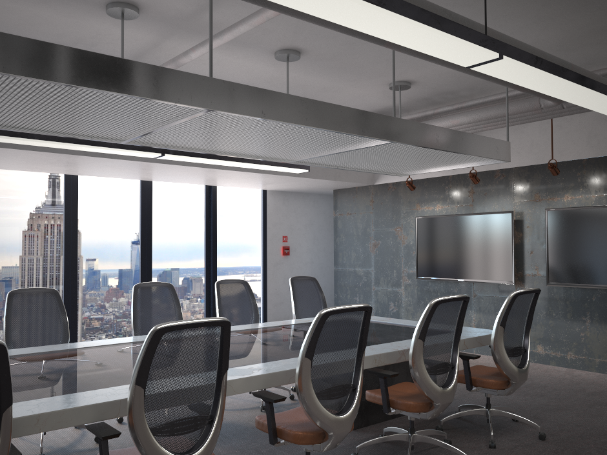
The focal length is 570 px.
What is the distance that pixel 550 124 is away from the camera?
7209 millimetres

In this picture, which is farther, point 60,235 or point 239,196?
point 239,196

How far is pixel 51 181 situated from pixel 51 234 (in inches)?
29.6

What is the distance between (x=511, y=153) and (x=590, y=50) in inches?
88.7

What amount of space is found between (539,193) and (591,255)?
41.2 inches

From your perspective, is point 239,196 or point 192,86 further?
point 239,196

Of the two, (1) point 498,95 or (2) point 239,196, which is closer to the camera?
(1) point 498,95

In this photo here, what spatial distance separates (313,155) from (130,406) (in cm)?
315

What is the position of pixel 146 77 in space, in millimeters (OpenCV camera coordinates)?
(-858, -817, 3133)

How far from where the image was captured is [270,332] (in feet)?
16.3

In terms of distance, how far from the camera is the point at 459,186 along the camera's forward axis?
27.0ft

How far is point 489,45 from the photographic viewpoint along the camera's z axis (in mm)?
2905

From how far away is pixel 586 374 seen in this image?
6607 millimetres

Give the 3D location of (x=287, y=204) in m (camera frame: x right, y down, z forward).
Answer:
(-0.30, -0.43, 10.72)

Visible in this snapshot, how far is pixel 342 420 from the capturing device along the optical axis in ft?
10.4

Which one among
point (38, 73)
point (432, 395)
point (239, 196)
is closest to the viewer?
point (38, 73)

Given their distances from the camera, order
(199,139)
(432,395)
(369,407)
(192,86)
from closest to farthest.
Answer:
(192,86) < (432,395) < (199,139) < (369,407)

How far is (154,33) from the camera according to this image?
4.99 m

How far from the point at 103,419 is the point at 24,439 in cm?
226

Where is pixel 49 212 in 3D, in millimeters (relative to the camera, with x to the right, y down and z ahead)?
(-3590, -219, 8105)

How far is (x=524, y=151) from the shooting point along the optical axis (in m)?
7.47

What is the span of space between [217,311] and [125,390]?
270 cm

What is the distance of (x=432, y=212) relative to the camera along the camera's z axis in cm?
859
